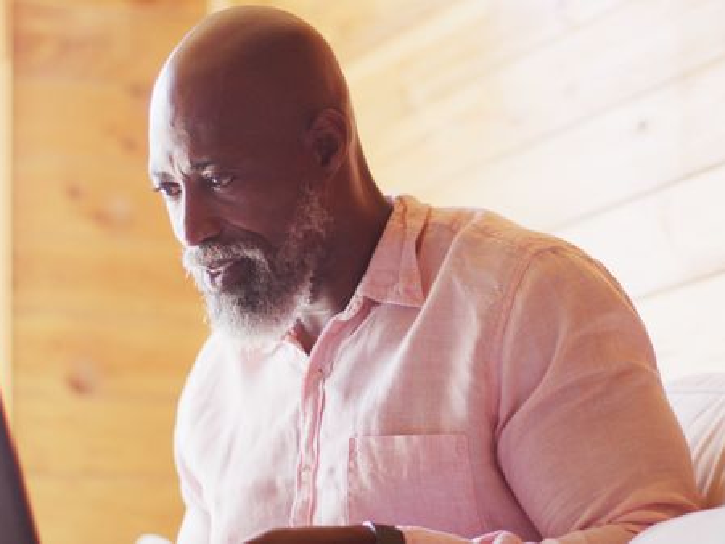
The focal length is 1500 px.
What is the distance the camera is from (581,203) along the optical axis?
7.56 ft

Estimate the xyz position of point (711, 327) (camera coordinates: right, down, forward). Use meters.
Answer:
(0.48, 0.08, 2.04)

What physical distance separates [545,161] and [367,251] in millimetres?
715

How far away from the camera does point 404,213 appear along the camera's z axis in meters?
1.76

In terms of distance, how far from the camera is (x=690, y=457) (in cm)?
145

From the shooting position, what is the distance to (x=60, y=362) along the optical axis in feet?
10.1

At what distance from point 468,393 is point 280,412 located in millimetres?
296

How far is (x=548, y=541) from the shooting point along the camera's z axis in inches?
52.7

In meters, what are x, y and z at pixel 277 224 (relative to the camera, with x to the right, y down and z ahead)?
(-0.10, -0.05, 1.73)

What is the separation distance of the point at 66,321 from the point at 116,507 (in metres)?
0.40

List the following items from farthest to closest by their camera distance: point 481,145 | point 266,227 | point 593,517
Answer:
point 481,145 → point 266,227 → point 593,517

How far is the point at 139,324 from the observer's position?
125 inches

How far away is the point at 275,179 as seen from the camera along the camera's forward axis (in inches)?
68.2

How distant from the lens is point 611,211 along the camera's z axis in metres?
2.24

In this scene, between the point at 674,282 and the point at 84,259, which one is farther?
the point at 84,259

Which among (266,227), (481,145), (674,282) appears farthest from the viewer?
(481,145)

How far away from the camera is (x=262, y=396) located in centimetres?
181

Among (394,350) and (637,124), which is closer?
(394,350)

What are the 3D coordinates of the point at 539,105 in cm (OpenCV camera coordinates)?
(28, -27, 241)

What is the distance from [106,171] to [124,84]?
199mm

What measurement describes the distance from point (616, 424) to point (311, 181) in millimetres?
500

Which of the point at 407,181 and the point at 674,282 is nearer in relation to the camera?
the point at 674,282

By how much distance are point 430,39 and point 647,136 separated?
2.19ft
